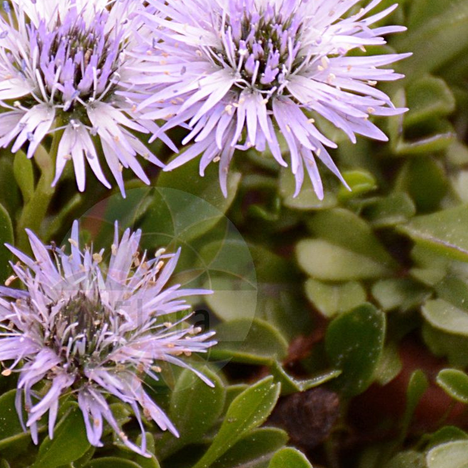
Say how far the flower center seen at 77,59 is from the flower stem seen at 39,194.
about 12 millimetres
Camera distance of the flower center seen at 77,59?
about 91 millimetres
